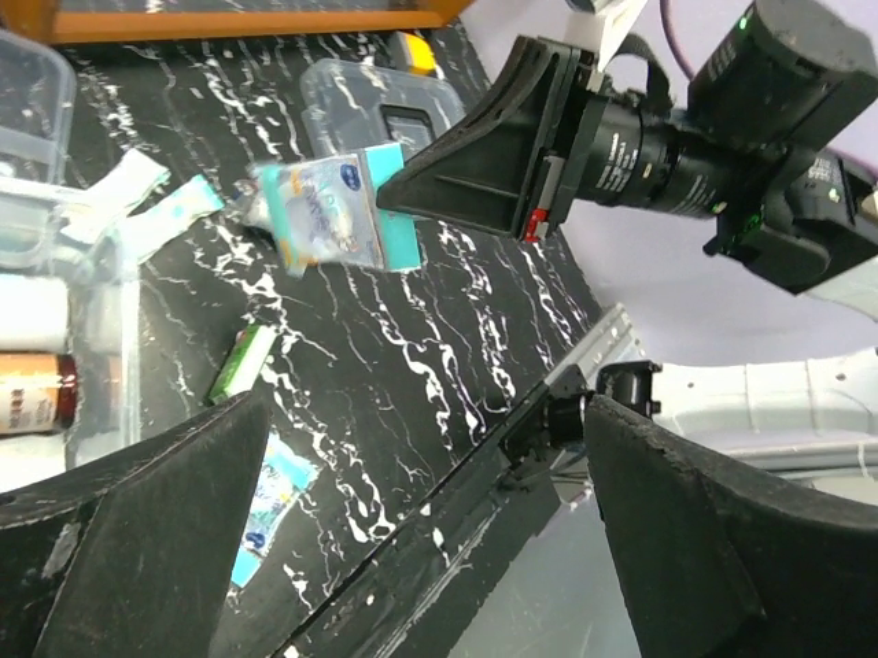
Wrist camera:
**To center the gripper on the medicine kit at (x=69, y=291), go left or right?
(1) left
(2) right**
1

**What distance along the pointing axis separates the jaws from the medicine kit at (x=69, y=291)?
(1) 570 mm
(2) 356 mm
(3) 139 mm
(4) 223 mm**
3

